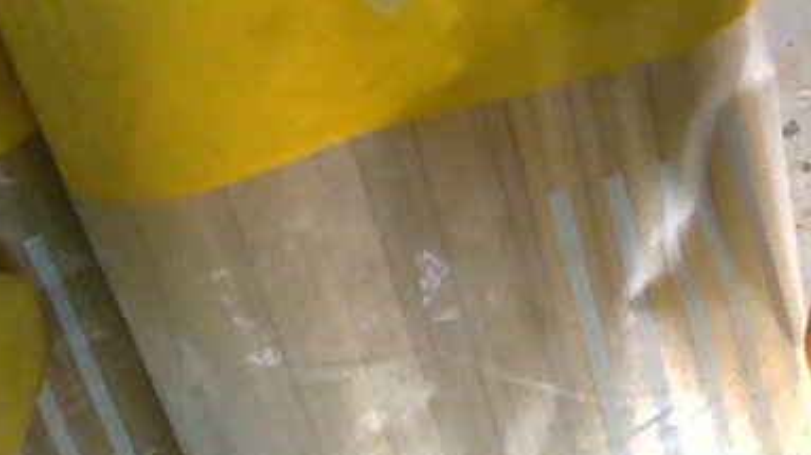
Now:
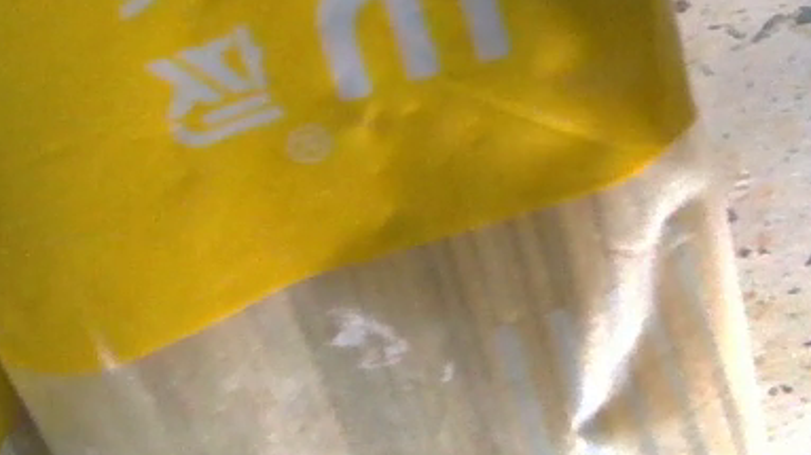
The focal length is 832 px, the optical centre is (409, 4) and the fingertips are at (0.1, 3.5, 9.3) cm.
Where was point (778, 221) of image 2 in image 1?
out of view
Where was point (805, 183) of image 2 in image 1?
out of view
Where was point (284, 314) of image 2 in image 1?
[350, 163]
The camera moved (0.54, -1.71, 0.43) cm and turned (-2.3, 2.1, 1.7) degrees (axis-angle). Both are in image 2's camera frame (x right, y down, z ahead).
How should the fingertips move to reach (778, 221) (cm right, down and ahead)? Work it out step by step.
In image 1: out of view, so can't triangulate
Depth ≈ 10.7 cm
Right of the camera = (x - centre x) · depth / focal length = (778 - 409) · 10.7 / 832 = 4.7 cm
Down from the camera = (y - centre y) · depth / focal length = (221 - 4) · 10.7 / 832 = 2.8 cm
From the fingertips = (right, down, depth) - fingertips = (4.7, 2.8, 10.7) - (0.1, 3.5, 9.3) = (4.6, -0.7, 1.4) cm
Would closing now pinch that exact spot? no
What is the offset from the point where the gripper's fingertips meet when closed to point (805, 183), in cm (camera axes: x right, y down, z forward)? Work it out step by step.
In image 1: out of view, so can't triangulate
Depth ≈ 10.5 cm
Right of the camera = (x - centre x) · depth / focal length = (805 - 409) · 10.5 / 832 = 5.0 cm
Down from the camera = (y - centre y) · depth / focal length = (183 - 4) · 10.5 / 832 = 2.3 cm
From the fingertips = (right, down, depth) - fingertips = (5.0, 2.3, 10.5) - (0.1, 3.5, 9.3) = (4.9, -1.2, 1.2) cm
Would closing now pinch that exact spot? no
